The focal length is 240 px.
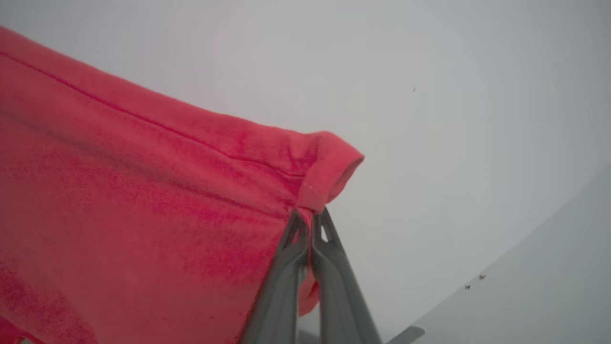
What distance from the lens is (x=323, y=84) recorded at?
0.311 m
